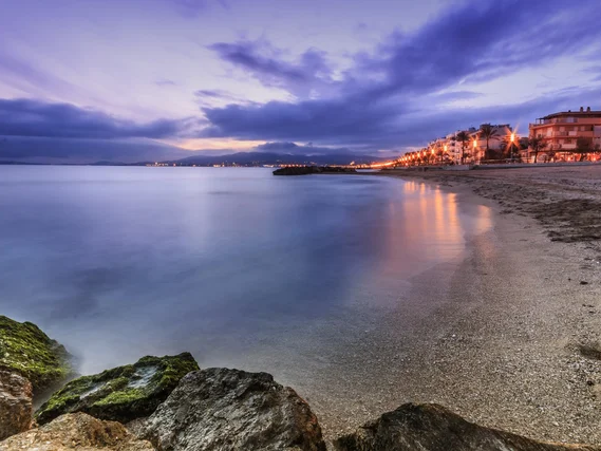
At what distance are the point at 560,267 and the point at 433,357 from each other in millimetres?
4083

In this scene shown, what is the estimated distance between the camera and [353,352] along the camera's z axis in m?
4.38

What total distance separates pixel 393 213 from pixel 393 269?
11270 mm

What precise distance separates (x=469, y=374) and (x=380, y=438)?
1.99 m

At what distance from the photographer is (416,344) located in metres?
4.36

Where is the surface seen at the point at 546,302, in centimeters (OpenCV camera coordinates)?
(356, 112, 499)

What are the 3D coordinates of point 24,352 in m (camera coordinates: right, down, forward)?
(-3.25, 1.50, 4.14)

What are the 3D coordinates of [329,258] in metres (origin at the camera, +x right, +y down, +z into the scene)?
(0.82, 0.94, 9.90)

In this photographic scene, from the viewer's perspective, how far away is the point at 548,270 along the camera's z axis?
6.32m

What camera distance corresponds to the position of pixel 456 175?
47.1 m

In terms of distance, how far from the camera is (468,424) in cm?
207

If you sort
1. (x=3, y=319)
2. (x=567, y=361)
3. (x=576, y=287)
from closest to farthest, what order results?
(x=567, y=361) → (x=3, y=319) → (x=576, y=287)

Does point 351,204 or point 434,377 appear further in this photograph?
point 351,204

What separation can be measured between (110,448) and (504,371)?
11.6 feet

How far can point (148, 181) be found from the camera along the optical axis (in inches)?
2856

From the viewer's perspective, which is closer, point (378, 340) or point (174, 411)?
point (174, 411)

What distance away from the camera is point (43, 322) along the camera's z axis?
20.9 ft

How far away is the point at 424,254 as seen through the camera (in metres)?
9.31

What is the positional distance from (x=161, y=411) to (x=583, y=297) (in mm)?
5594

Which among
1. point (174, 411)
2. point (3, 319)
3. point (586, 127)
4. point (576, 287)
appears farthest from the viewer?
point (586, 127)

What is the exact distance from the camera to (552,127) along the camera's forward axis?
219 ft

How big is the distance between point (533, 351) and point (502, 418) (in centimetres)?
132

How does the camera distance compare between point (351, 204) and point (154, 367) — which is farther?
point (351, 204)
